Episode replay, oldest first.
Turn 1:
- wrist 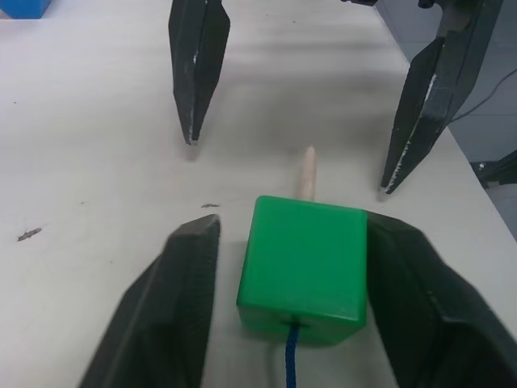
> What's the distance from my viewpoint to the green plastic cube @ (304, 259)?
0.075 m
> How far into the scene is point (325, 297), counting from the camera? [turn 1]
0.070 m
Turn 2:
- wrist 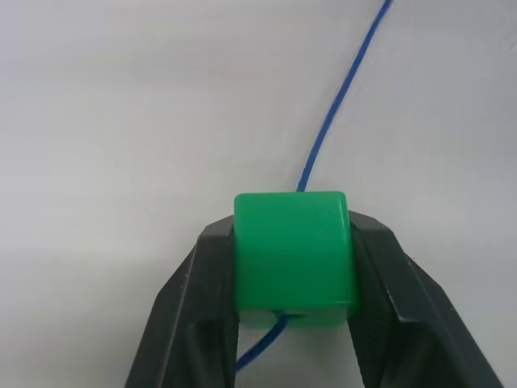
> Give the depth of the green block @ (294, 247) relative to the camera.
0.074 m
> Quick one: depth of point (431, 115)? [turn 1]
0.097 m
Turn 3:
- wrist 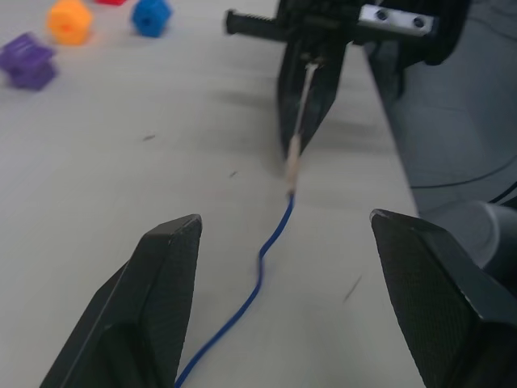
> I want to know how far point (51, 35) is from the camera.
0.280 m
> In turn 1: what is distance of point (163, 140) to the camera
0.130 m
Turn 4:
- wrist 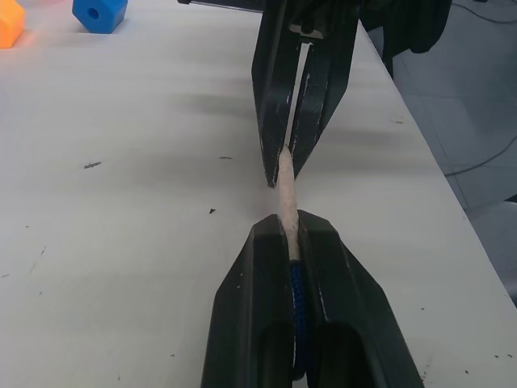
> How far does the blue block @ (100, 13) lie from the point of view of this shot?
0.228 m
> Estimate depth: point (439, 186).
0.145 m
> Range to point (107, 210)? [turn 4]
0.130 m
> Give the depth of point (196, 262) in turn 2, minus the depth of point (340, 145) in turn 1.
-0.062 m
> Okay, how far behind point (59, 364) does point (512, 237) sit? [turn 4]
0.176 m
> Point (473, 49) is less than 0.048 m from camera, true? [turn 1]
No
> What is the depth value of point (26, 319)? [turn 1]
0.092 m
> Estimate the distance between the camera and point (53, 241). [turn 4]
0.120 m
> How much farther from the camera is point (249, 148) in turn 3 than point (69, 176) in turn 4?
0.061 m
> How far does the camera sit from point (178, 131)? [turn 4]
0.163 m
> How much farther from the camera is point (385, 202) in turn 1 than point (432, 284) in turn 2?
0.053 m
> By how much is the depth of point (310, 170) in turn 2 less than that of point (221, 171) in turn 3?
0.077 m
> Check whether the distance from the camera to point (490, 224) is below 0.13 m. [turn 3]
No
